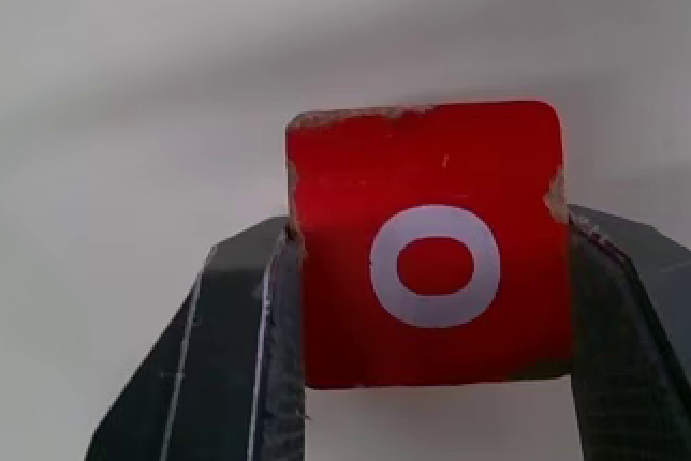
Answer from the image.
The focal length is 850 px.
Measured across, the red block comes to 2.9cm.
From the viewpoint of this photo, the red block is 9.5cm away.
